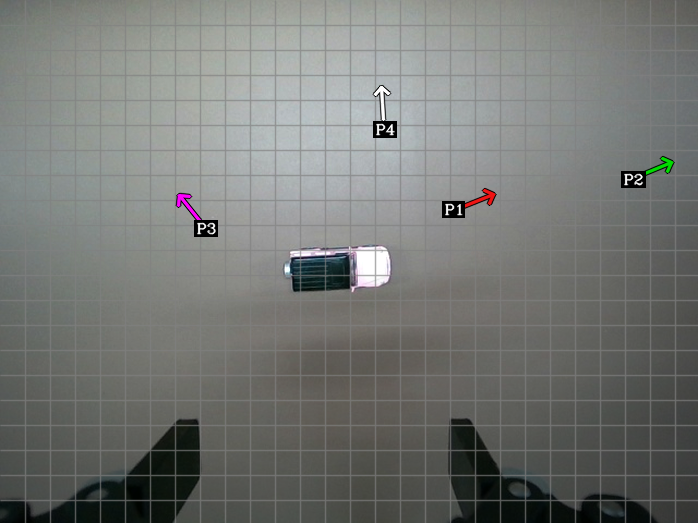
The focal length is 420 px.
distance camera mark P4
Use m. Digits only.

0.522

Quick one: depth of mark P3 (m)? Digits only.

0.542

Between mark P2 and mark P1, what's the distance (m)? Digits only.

0.230

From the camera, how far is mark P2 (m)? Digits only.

0.536

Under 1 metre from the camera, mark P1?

Yes.

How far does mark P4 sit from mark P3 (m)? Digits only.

0.290

